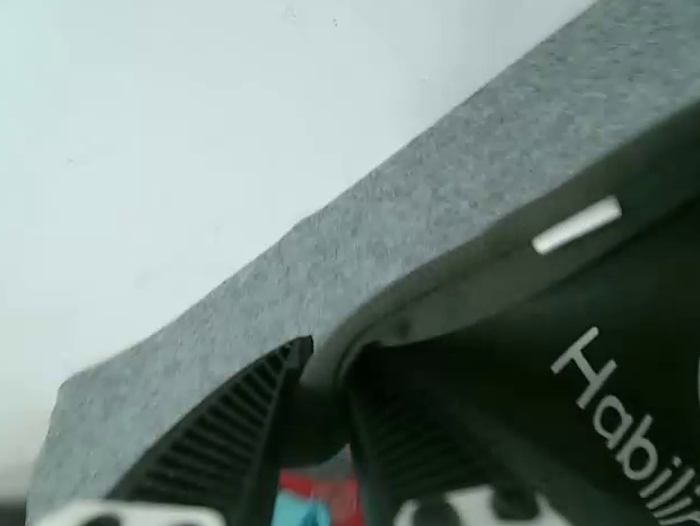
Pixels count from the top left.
- Let me know whether point x=230, y=284 is farther from the camera than 10in. Write 1 for yes and 0 for no.
- 1
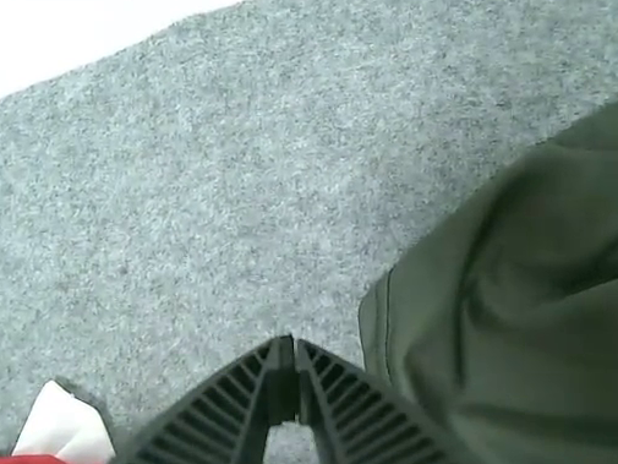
- Let me know whether point x=288, y=305 is farther from the camera than 20in. Write 1 for yes and 0 for no.
- 0
